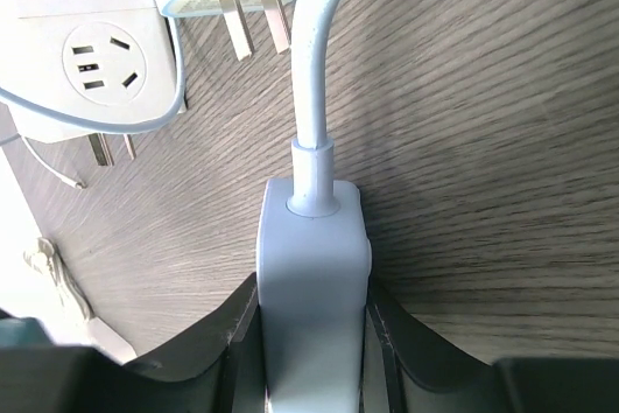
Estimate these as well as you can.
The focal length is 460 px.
**Question:** Which direction, right or left, do you sweep the white square adapter at pixel column 81, row 61 to get it farther from the gripper, as the camera sees it?
**Answer:** left

**Question:** If the camera were level and pointing due north, would the white square adapter at pixel column 81, row 61 be toward the east or west?
**Answer:** west

